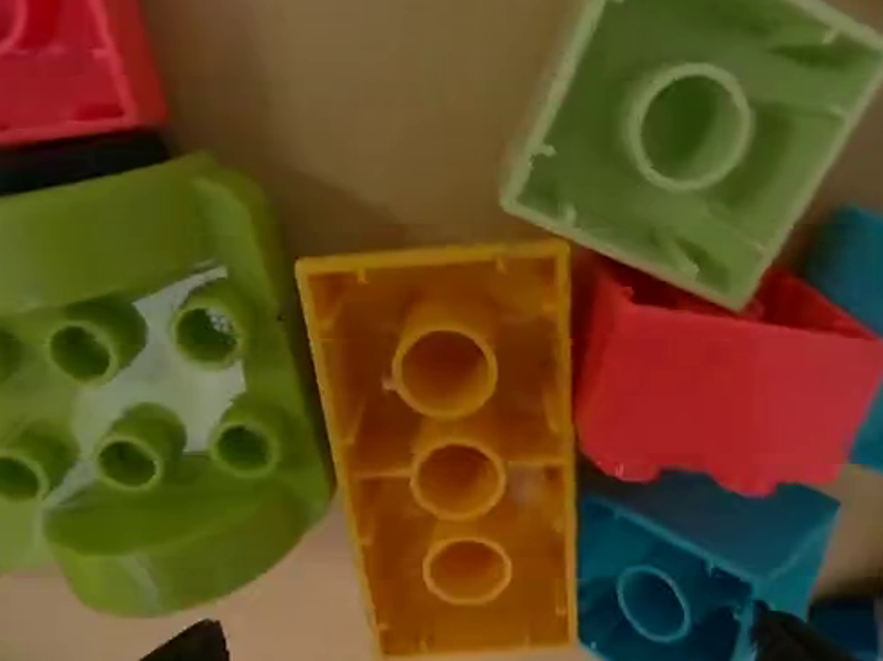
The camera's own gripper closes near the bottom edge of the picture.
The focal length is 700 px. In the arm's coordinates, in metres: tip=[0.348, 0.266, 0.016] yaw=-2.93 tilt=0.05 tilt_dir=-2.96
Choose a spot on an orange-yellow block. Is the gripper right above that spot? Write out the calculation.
Orange-yellow block: at (459, 452)
Where the gripper would land: (488, 588)
Error right in the image: about -0.004 m
Error up in the image: about 0.020 m
Image right, in the arm's axes = (cos(yaw), sin(yaw)) = (cos(-2.93), sin(-2.93)) = (-0.978, -0.210)
Image up, in the arm's axes = (-sin(yaw), cos(yaw)) = (0.210, -0.978)
Move = error right * image right + error up * image up = -0.004 * (-0.978, -0.210) + 0.020 * (0.210, -0.978) = (0.008, -0.019) m
New position = tip + move = (0.348, 0.266) + (0.008, -0.019) = (0.356, 0.247) m
Length of the move = sqrt(0.008^2 + (-0.019)^2) = 0.021 m
Lined up (within 0.02 m)? 0.021 >= 0.02, so no
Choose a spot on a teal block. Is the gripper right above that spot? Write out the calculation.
Teal block: at (663, 577)
Where the gripper would land: (488, 588)
Error right in the image: about 0.030 m
Error up in the image: about -0.005 m
Image right, in the arm's axes = (cos(yaw), sin(yaw)) = (cos(-2.93), sin(-2.93)) = (-0.978, -0.210)
Image up, in the arm's axes = (-sin(yaw), cos(yaw)) = (0.210, -0.978)
Move = error right * image right + error up * image up = 0.030 * (-0.978, -0.210) + (-0.005) * (0.210, -0.978) = (-0.030, -0.001) m
New position = tip + move = (0.348, 0.266) + (-0.030, -0.001) = (0.318, 0.265) m
Length of the move = sqrt((-0.030)^2 + (-0.001)^2) = 0.030 m
Lined up (within 0.02 m)? 0.030 >= 0.02, so no
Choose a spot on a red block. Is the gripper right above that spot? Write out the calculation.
Red block: at (717, 387)
Where the gripper would land: (488, 588)
Error right in the image: about 0.027 m
Error up in the image: about 0.037 m
Image right, in the arm's axes = (cos(yaw), sin(yaw)) = (cos(-2.93), sin(-2.93)) = (-0.978, -0.210)
Image up, in the arm's axes = (-sin(yaw), cos(yaw)) = (0.210, -0.978)
Move = error right * image right + error up * image up = 0.027 * (-0.978, -0.210) + 0.037 * (0.210, -0.978) = (-0.019, -0.042) m
New position = tip + move = (0.348, 0.266) + (-0.019, -0.042) = (0.329, 0.224) m
Length of the move = sqrt((-0.019)^2 + (-0.042)^2) = 0.046 m
Lined up (within 0.02 m)? 0.046 >= 0.02, so no
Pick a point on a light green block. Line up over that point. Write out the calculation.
Light green block: at (699, 128)
Where the gripper would land: (488, 588)
Error right in the image: about 0.026 m
Error up in the image: about 0.065 m
Image right, in the arm's axes = (cos(yaw), sin(yaw)) = (cos(-2.93), sin(-2.93)) = (-0.978, -0.210)
Image up, in the arm's axes = (-sin(yaw), cos(yaw)) = (0.210, -0.978)
Move = error right * image right + error up * image up = 0.026 * (-0.978, -0.210) + 0.065 * (0.210, -0.978) = (-0.012, -0.069) m
New position = tip + move = (0.348, 0.266) + (-0.012, -0.069) = (0.336, 0.197) m
Length of the move = sqrt((-0.012)^2 + (-0.069)^2) = 0.070 m
Lined up already (within 0.02 m)? 0.070 >= 0.02, so no
